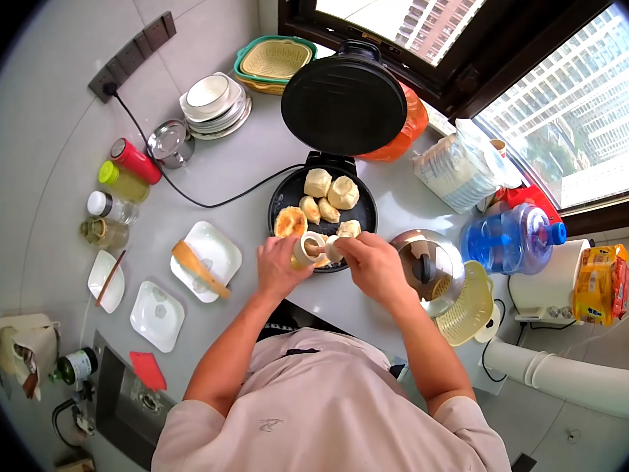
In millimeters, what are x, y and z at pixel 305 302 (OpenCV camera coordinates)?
(-52, 357, 1266)

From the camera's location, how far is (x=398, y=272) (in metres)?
0.364

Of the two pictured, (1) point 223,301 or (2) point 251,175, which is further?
(2) point 251,175

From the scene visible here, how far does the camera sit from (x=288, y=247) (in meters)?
0.481

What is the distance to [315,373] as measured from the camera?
14.58 inches

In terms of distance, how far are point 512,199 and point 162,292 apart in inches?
43.96

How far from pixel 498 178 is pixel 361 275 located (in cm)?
48.8

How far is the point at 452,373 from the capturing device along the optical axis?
32.9cm

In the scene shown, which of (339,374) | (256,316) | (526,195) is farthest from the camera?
(526,195)

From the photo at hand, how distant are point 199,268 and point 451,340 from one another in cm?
78.0

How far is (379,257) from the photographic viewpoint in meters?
0.362

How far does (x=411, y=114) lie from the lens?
1.900 feet

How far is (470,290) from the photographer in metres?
0.668

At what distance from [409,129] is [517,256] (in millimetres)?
461

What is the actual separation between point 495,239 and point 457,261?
0.175 m

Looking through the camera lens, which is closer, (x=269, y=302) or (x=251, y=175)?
(x=269, y=302)

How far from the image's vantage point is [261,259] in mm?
503

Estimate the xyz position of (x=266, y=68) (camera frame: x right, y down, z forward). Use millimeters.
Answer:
(-183, -603, 711)

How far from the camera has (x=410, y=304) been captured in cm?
35.1

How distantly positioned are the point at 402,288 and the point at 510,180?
18.75 inches

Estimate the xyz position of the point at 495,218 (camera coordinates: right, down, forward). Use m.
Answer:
(0.567, -0.058, 0.605)

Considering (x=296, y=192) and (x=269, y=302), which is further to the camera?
(x=296, y=192)

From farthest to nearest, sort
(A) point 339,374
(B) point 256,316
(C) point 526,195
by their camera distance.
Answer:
(C) point 526,195
(B) point 256,316
(A) point 339,374
